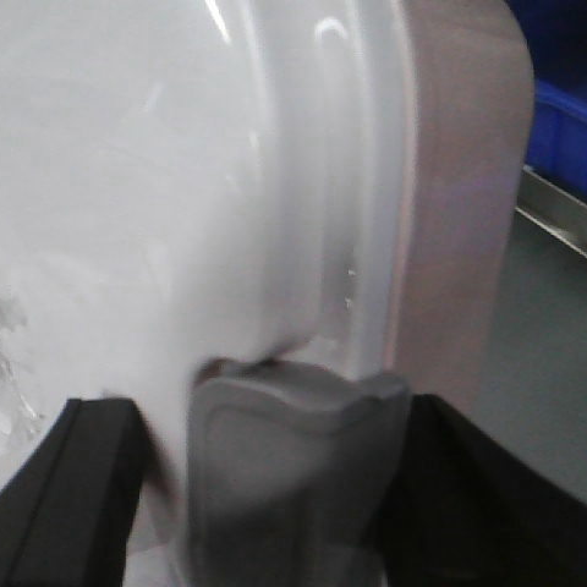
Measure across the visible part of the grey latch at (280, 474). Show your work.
Physical size ~ 3.2 cm
Endpoints: (187, 472), (393, 477)
Apparent size = sqrt((393 - 187)**2 + (477 - 472)**2) = 206 px
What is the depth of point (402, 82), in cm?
8.2
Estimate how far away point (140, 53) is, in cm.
8.5
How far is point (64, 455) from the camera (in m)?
0.088
